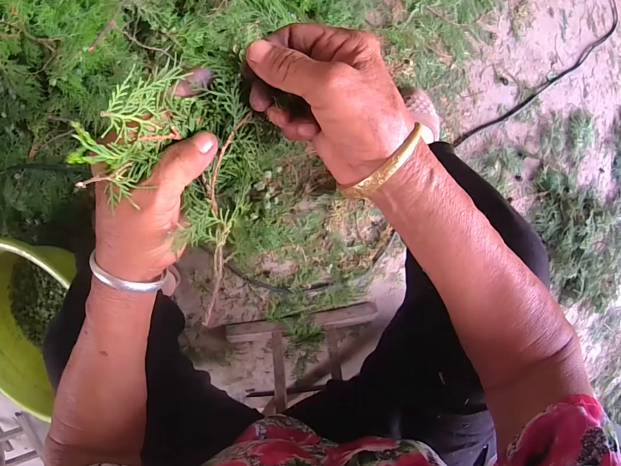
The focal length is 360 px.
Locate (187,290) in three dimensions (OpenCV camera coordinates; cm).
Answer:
(-24.9, 12.4, 71.5)

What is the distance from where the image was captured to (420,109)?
61.6 cm

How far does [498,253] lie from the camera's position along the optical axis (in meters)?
0.208

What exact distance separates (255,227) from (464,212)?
1.688 ft

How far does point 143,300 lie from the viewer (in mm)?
231

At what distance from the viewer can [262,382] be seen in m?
0.800

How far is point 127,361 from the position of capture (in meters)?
0.234

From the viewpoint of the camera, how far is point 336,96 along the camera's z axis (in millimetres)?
167

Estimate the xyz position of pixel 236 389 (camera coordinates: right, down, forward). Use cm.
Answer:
(-15.1, 37.7, 79.3)

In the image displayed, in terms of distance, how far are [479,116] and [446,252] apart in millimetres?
594

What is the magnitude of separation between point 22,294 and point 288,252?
25.52 inches

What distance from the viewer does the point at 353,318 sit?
0.739 m

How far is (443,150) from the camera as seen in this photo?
419mm

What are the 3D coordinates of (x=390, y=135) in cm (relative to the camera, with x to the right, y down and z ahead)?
(4.3, -4.8, 17.9)

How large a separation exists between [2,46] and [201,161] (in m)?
0.420

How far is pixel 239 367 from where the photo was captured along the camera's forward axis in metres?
0.772

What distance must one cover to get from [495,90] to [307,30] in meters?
0.635
